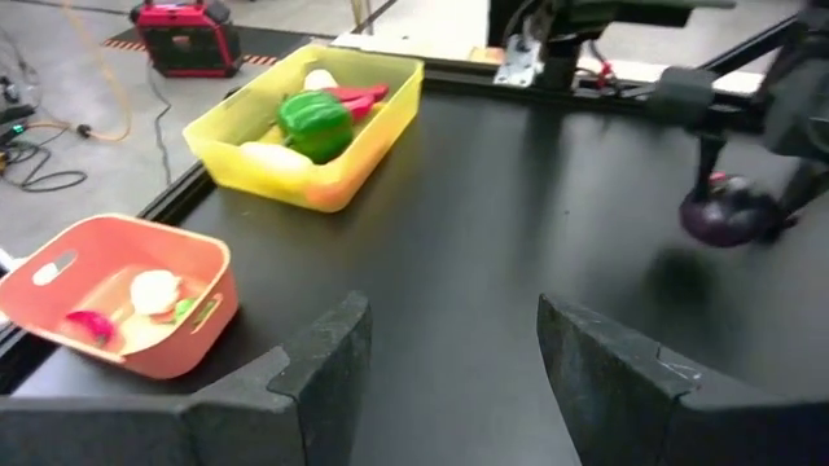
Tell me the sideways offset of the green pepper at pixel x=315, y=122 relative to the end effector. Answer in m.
left 0.123
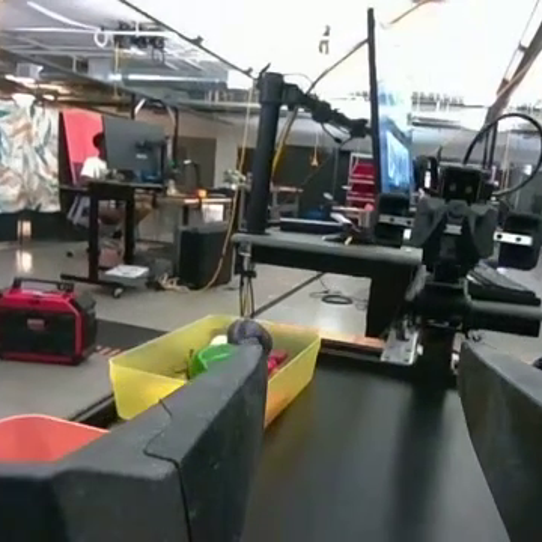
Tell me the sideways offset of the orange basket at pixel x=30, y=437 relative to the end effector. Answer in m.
left 0.265
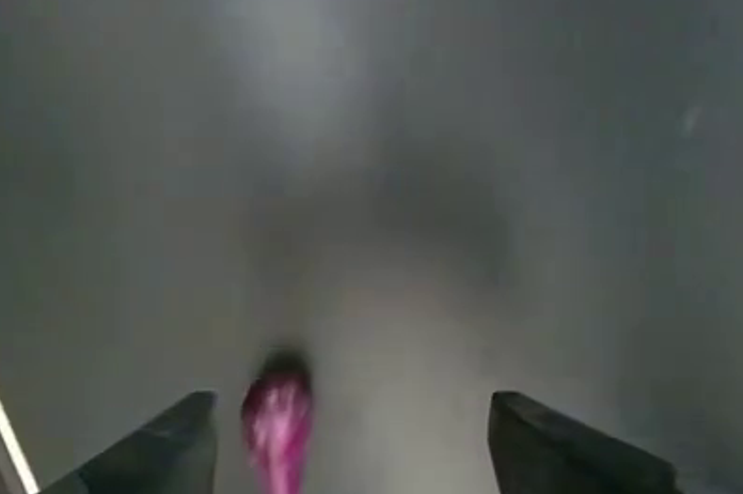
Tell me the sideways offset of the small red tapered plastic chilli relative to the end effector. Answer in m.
left 0.021
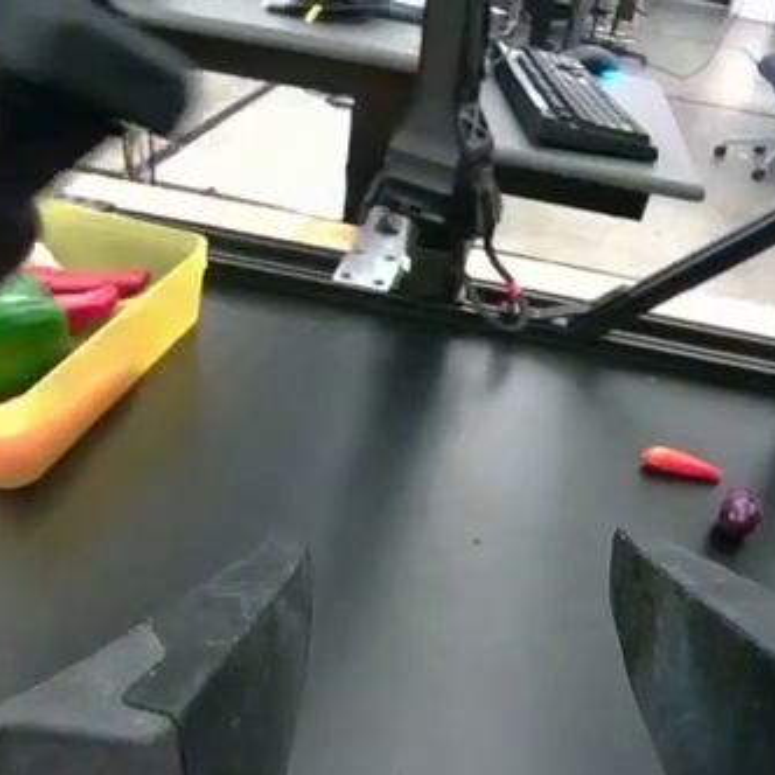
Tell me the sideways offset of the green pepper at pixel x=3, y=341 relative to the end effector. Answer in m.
left 0.253
